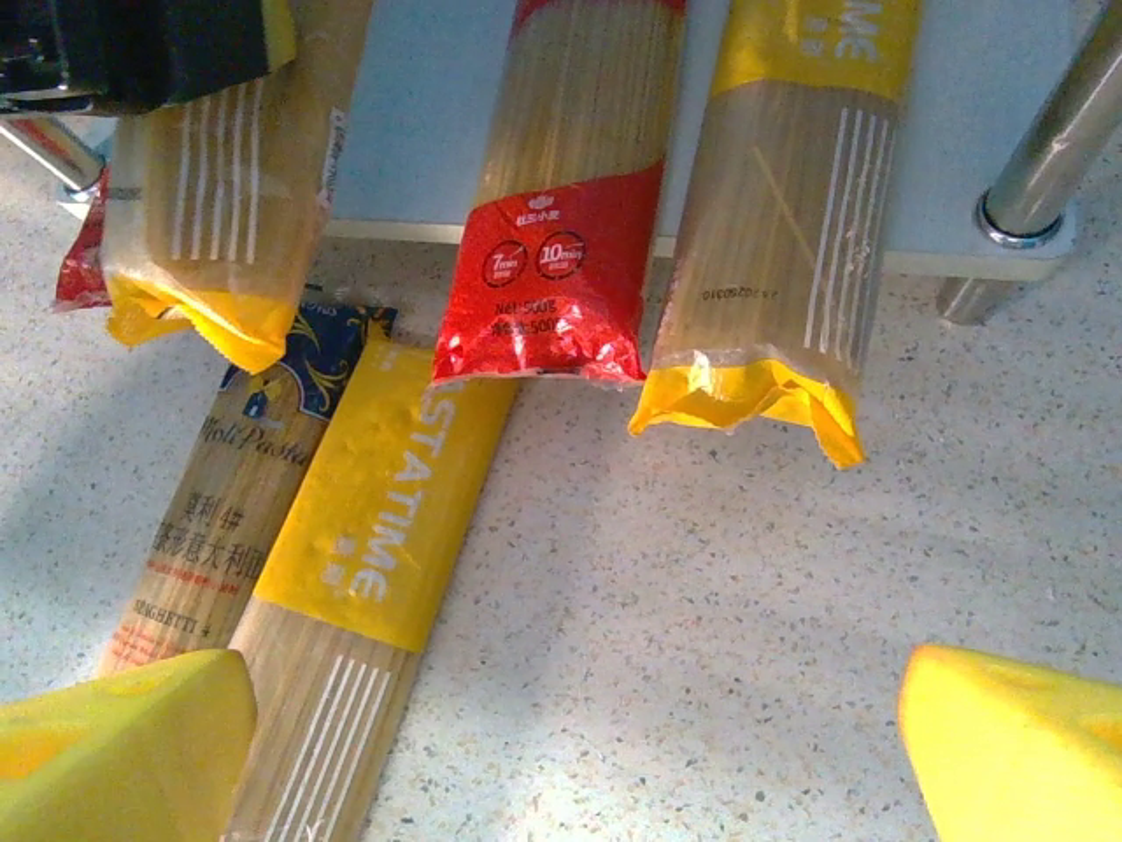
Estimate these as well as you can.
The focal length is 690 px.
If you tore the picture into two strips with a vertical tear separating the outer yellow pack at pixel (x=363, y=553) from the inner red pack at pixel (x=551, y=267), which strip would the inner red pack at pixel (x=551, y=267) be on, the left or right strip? right
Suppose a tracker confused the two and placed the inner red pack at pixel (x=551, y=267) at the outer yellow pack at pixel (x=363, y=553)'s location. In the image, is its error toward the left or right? left
